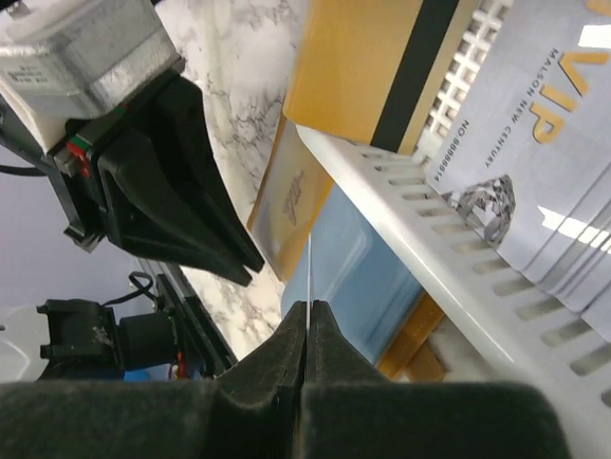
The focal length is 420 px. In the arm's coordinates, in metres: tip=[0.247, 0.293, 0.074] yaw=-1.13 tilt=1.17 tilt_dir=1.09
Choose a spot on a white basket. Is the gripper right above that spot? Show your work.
White basket: at (605, 388)
Where the gripper would land: (380, 301)
Offset right in the image ≈ 0.080 m
Offset up in the image ≈ -0.014 m
Image right, in the arm's axes = (cos(yaw), sin(yaw)) = (cos(-1.13), sin(-1.13)) = (0.427, -0.904)
Image up, in the arm's axes = (-sin(yaw), cos(yaw)) = (0.904, 0.427)
Move = offset right * image right + offset up * image up = 0.080 * (0.427, -0.904) + (-0.014) * (0.904, 0.427) = (0.022, -0.078) m
Target = tip + move = (0.247, 0.293) + (0.022, -0.078) = (0.269, 0.215) m
Length of the move = sqrt(0.022^2 + (-0.078)^2) = 0.081 m
Lined up (within 0.02 m)? 0.081 >= 0.02, so no
